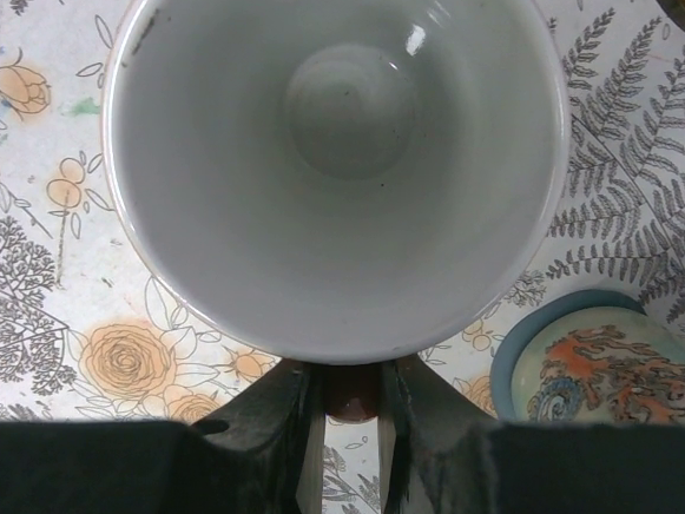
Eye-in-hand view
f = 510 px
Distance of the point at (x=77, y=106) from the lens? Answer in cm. 18.8 cm.
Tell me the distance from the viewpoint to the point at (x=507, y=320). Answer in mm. 223 mm.
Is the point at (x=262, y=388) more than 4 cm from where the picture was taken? Yep.
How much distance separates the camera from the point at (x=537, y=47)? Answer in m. 0.087 m.
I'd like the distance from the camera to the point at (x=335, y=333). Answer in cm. 10.8 cm.
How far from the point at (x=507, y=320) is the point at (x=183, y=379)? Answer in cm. 14.7 cm.
